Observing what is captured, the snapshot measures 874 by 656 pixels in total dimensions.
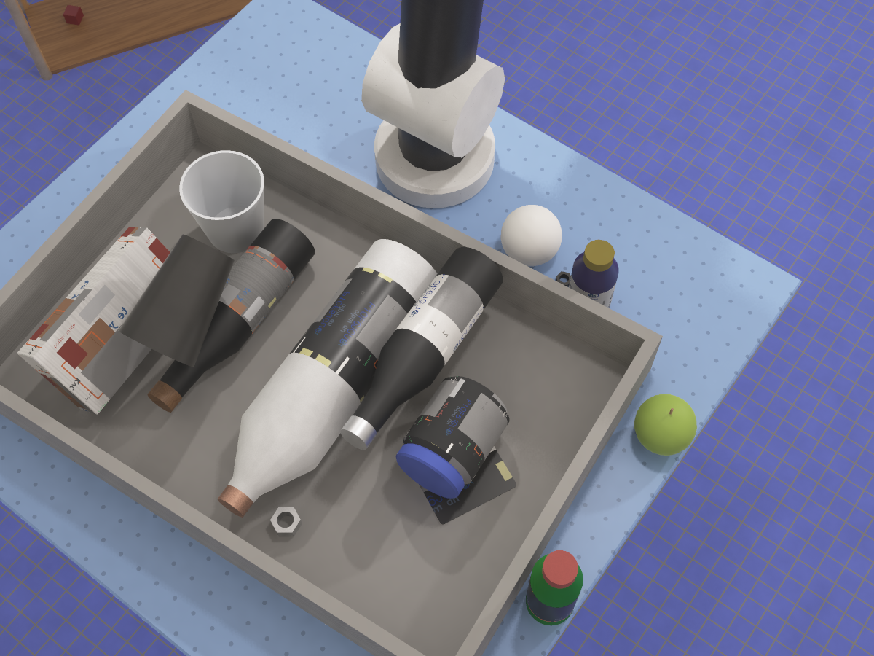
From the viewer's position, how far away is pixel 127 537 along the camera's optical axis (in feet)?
3.554

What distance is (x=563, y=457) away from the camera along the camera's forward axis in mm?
1114

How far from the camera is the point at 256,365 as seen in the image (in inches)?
45.91

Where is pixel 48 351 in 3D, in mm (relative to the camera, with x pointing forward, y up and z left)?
(1076, -23, 379)

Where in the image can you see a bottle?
[425,340]

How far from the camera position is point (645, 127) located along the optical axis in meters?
2.094

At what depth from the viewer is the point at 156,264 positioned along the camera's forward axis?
45.11 inches

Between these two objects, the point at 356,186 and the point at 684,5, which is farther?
the point at 684,5

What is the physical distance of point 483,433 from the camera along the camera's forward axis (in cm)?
105.7

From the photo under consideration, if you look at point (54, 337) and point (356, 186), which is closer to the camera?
point (54, 337)

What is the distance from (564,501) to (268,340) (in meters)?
0.369

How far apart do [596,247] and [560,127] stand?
1035mm

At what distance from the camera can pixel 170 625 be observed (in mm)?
1043

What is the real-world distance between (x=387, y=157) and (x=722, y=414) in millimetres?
841

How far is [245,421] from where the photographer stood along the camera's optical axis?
41.67 inches

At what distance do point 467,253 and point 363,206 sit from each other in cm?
15.1

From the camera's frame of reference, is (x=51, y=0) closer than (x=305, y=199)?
No

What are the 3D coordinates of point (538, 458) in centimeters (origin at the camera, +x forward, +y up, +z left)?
(111.4, -13.2, -10.3)
